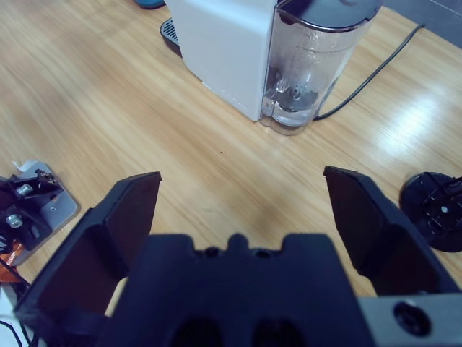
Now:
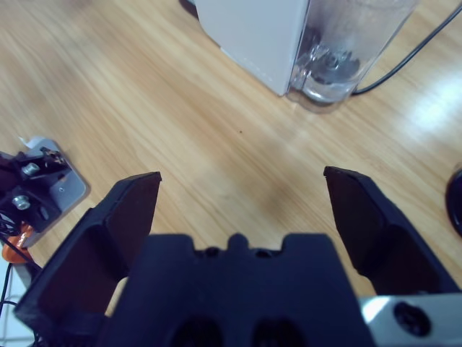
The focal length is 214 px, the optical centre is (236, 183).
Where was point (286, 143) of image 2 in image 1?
[262, 161]
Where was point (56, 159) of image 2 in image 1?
[49, 180]
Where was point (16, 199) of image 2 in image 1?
[9, 218]
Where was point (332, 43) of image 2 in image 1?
[291, 79]
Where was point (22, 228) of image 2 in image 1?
[14, 246]
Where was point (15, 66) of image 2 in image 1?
[9, 96]
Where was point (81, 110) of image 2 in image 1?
[73, 136]
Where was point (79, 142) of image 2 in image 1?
[71, 164]
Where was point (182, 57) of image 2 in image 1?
[169, 89]
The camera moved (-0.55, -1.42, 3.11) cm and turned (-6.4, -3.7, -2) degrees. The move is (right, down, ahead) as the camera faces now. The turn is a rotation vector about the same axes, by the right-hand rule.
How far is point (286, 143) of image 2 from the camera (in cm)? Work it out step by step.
Same point in image 1: (262, 161)
Lens distortion: small
Corrected for the turn = (262, 161) rotated by (6.4, 3.7, 2) degrees = (278, 137)
Disparity in x = 278 - 286 = -8 px, too small to triangulate
Depth by eye ≈ 28.0 cm
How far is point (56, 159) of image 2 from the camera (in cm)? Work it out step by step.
Same point in image 1: (49, 180)
Lens distortion: small
Corrected for the turn = (49, 180) rotated by (6.4, 3.7, 2) degrees = (71, 151)
Disparity in x = 71 - 56 = 15 px
Pixels from centre = 71 - 236 = -165 px
Depth = (focal length × move right - pixels from centre × move ahead) / disparity = (214 × (-0.55) - (-165) × 3.11) / 15 = (-117.7 - (-513.15)) / 15 = 395.45 / 15 = 26.4 cm
